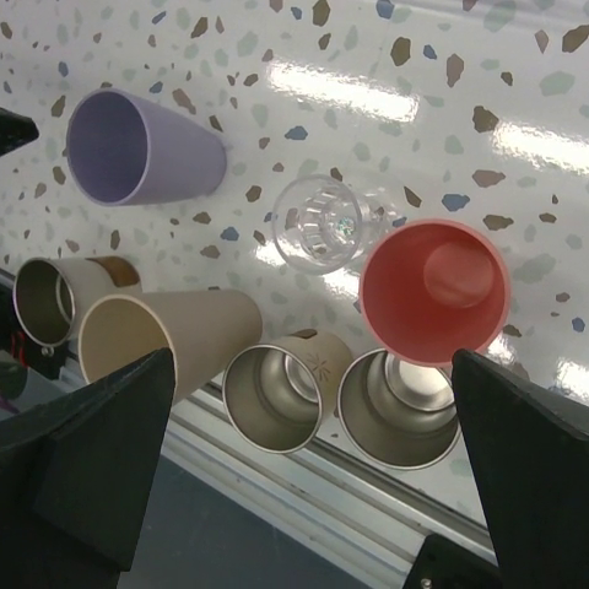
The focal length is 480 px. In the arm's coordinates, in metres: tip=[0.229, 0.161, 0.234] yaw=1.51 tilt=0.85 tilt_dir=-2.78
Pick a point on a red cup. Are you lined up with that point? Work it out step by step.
Red cup: at (432, 296)
Going straight down, the gripper lands at: (442, 293)
Gap right in the image ≈ -0.007 m
Gap up in the image ≈ -0.002 m
Image right, in the arm's axes = (cos(yaw), sin(yaw)) = (cos(1.51), sin(1.51)) = (0.061, 0.998)
Image up, in the arm's axes = (-sin(yaw), cos(yaw)) = (-0.998, 0.061)
Move = gap right × image right + gap up × image up = -0.007 × (0.061, 0.998) + (-0.002) × (-0.998, 0.061) = (0.002, -0.007) m
New position = tip + move = (0.229, 0.161) + (0.002, -0.007) = (0.231, 0.154) m
Distance to move = √(0.002² + (-0.007)²) = 0.007 m
Lined up (within 0.02 m)? 0.007 < 0.02, so yes
